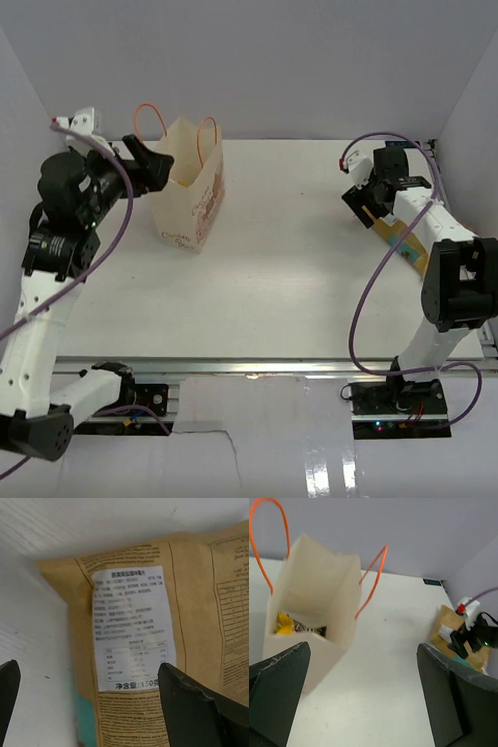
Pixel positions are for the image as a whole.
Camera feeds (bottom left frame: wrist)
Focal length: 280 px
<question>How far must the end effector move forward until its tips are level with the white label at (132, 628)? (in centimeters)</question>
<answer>4.5 centimeters</answer>
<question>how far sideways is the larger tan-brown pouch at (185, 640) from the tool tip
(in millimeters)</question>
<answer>70 millimeters right</answer>
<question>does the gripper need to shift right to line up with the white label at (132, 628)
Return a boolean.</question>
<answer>true</answer>
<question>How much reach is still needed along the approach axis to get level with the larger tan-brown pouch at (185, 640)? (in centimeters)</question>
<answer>4.8 centimeters</answer>
